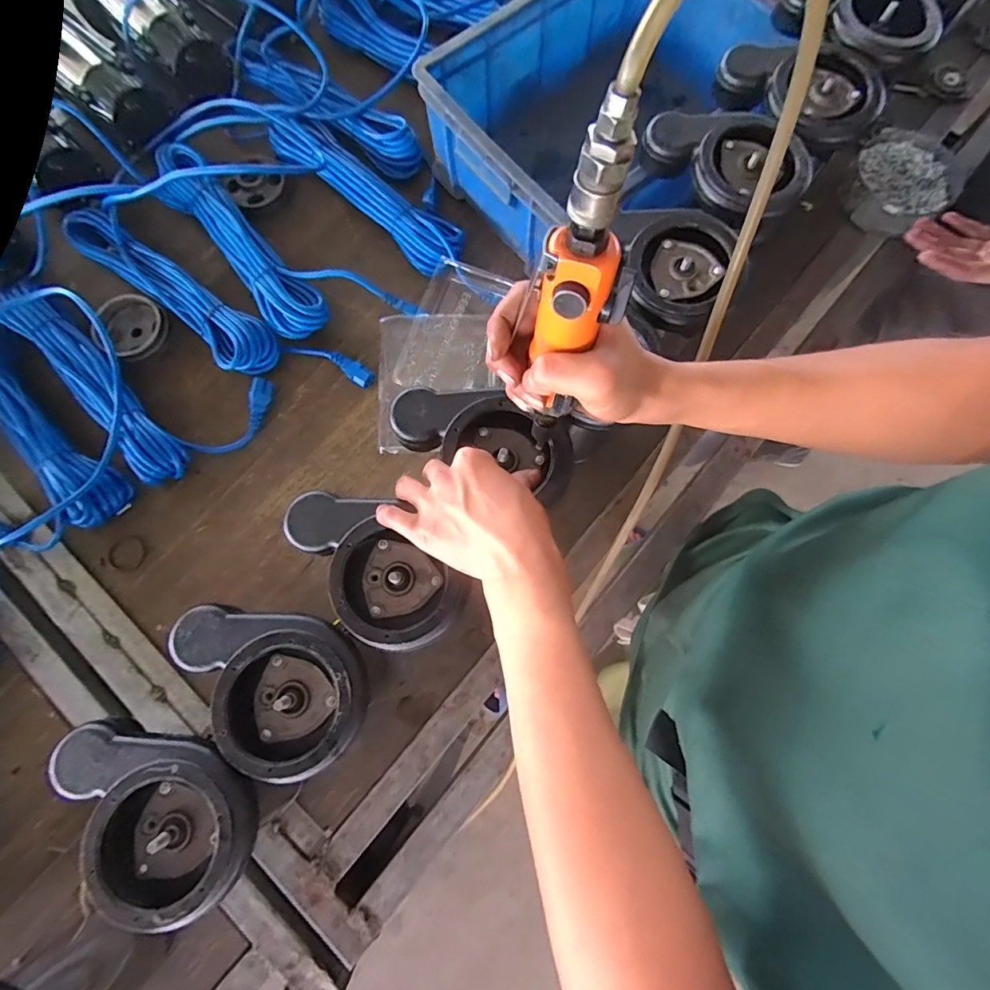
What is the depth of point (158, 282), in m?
0.632
